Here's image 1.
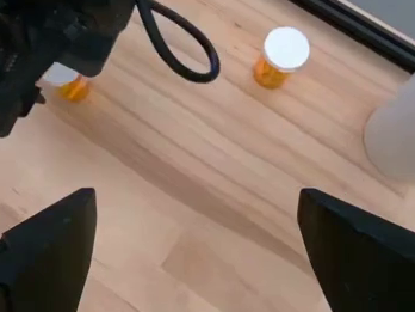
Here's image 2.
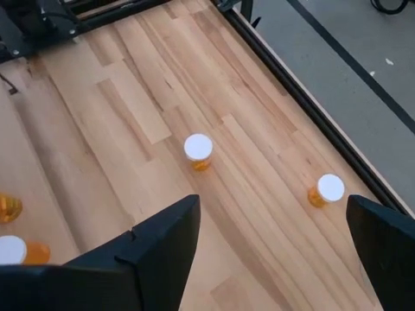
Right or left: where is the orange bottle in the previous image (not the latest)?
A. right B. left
A
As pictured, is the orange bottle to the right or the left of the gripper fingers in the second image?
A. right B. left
B
